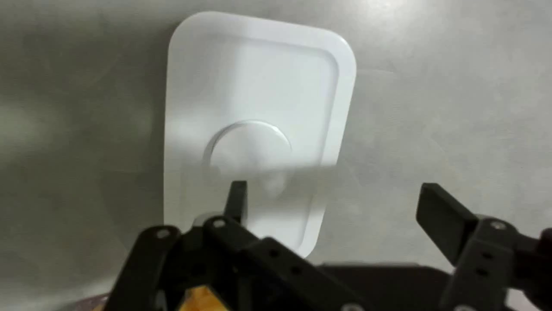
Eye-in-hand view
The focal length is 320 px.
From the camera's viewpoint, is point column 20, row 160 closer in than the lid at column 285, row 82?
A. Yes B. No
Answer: B. No
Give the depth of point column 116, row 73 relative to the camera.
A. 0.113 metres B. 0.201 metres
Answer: B. 0.201 metres
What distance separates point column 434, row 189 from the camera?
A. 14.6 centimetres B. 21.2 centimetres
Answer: A. 14.6 centimetres
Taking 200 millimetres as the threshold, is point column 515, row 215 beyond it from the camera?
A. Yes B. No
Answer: A. Yes
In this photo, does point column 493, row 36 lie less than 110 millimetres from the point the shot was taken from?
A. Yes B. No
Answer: B. No
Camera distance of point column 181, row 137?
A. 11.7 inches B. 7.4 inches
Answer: B. 7.4 inches
